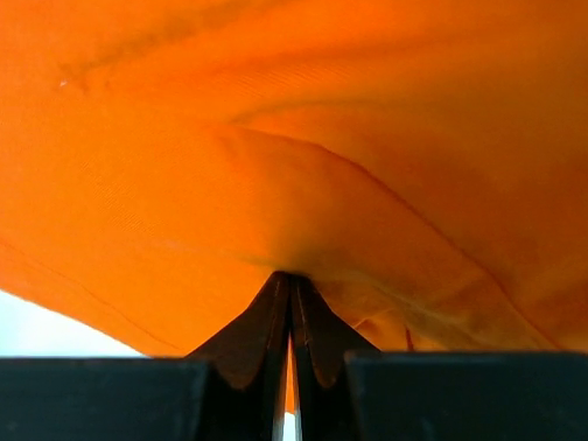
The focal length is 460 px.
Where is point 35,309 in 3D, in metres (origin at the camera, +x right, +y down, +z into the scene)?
(-0.134, 0.046, 0.236)

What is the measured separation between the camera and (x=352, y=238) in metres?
0.14

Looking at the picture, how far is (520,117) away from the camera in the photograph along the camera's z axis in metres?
0.11

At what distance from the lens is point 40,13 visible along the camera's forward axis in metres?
0.13

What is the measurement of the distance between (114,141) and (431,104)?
0.337ft

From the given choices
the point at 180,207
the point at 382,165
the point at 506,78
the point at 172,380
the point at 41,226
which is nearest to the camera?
the point at 172,380

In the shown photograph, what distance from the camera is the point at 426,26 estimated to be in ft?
0.35

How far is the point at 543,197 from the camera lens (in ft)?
0.39

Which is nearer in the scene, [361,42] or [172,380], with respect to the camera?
[172,380]

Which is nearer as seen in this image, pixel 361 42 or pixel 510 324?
pixel 361 42

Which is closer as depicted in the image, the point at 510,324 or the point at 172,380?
the point at 172,380

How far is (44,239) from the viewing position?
19.2 centimetres

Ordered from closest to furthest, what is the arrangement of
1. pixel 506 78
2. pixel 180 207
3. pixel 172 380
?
pixel 172 380 < pixel 506 78 < pixel 180 207

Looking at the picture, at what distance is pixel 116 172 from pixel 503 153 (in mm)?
123

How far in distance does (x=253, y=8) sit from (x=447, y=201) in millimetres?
73

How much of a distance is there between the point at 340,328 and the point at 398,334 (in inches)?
2.80

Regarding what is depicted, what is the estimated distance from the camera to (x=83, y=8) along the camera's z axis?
130 mm

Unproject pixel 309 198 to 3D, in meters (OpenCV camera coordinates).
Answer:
(0.005, -0.007, 0.139)

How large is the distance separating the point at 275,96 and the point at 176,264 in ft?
0.25

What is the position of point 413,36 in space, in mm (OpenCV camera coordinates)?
(29, -44, 109)

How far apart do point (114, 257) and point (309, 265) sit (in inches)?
3.29

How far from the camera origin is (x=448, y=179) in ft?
0.41

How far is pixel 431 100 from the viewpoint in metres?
0.12
